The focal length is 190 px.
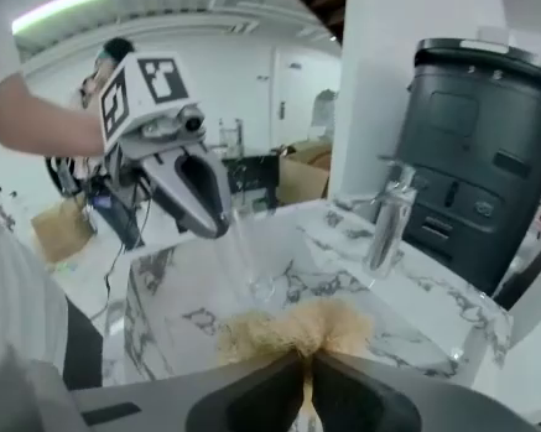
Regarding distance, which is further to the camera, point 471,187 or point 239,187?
point 239,187

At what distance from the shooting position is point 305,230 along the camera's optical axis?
0.394 meters

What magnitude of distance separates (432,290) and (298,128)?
3.696 metres

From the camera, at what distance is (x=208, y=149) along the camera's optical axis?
0.233 m

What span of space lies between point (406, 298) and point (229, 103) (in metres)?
3.391

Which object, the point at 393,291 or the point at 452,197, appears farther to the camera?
the point at 452,197

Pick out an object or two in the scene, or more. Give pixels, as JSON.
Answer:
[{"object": "yellowish sponge", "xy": [291, 328]}, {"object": "clear cup", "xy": [244, 264]}, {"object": "dark grey machine", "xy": [489, 150]}]

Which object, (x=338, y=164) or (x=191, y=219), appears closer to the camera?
(x=191, y=219)

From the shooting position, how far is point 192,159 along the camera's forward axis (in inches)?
8.42

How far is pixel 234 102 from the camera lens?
291.2 centimetres

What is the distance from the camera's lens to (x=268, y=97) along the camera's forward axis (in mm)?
3048

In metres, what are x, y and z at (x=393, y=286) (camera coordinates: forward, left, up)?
(0.230, -0.185, -0.102)

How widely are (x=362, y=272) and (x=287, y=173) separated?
980 millimetres

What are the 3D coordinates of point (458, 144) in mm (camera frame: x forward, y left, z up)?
(397, -543, 259)

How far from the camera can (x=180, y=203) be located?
0.179 metres

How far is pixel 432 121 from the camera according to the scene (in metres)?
0.461

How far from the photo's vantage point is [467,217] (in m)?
0.397

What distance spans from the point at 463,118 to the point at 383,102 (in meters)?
0.380
